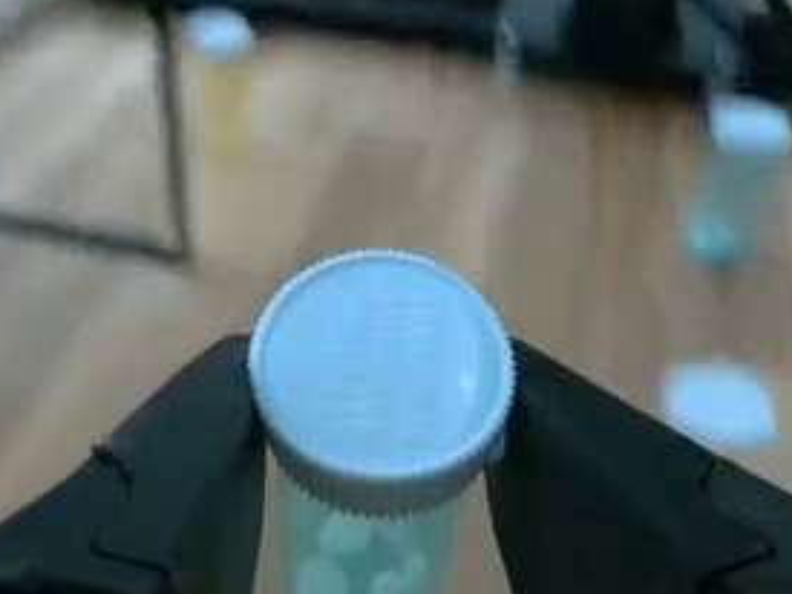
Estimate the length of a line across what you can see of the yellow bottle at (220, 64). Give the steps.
Actual span ≈ 6.8 cm
Opposite edges: (220, 10), (220, 157)
Span in the image = 157 − 10 = 147 px
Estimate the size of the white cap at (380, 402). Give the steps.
Actual span ≈ 2.6 cm
Opposite edges: (380, 252), (380, 514)
Span in the image = 514 − 252 = 262 px
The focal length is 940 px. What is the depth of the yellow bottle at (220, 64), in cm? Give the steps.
Distance = focal length × actual span ÷ span in the image = 940 × 6.8 ÷ 147 = 43.5 cm
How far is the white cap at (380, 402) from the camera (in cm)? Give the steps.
Distance = focal length × actual span ÷ span in the image = 940 × 2.6 ÷ 262 = 9.3 cm
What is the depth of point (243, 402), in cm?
8.7
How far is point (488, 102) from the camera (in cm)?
48.3
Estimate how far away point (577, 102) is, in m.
0.482
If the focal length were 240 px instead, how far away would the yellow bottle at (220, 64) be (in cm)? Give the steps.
Distance = focal length × actual span ÷ span in the image = 240 × 6.8 ÷ 147 = 11.1 cm
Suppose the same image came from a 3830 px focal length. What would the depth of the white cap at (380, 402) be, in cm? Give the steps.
Distance = focal length × actual span ÷ span in the image = 3830 × 2.6 ÷ 262 = 38.0 cm
